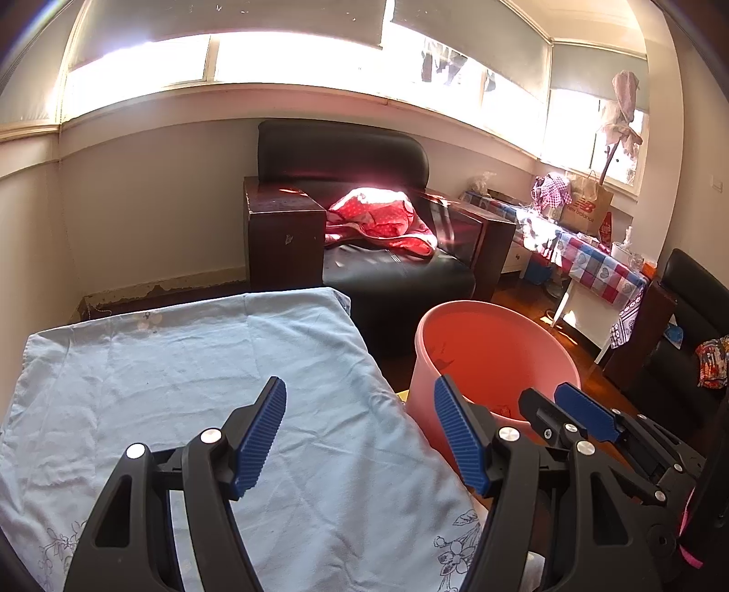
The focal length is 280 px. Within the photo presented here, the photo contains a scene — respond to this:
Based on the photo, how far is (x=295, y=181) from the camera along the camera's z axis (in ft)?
3.285

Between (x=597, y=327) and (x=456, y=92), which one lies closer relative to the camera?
(x=597, y=327)

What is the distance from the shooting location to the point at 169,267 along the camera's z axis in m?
1.136

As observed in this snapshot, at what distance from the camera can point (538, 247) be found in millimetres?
1304

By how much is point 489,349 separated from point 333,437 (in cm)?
28.8

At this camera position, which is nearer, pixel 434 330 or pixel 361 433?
pixel 361 433

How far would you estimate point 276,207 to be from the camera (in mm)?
605

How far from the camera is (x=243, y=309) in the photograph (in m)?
0.358

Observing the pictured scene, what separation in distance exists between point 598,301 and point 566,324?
0.272 m

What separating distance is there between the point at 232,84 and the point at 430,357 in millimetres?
1191

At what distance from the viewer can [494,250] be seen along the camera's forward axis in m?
0.904

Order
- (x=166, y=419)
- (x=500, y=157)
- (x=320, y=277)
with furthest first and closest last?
(x=500, y=157) > (x=320, y=277) > (x=166, y=419)

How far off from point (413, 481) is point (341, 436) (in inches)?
2.94

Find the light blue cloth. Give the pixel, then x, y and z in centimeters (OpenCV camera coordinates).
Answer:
(191, 387), at (-17.8, 8.3, 24.6)

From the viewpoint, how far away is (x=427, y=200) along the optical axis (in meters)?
1.083

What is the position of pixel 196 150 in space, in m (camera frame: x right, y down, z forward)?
(-0.697, -0.663, 0.892)

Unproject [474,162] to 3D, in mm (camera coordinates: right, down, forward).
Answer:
(748, -968, 1571)

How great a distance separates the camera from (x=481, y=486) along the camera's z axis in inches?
2.55
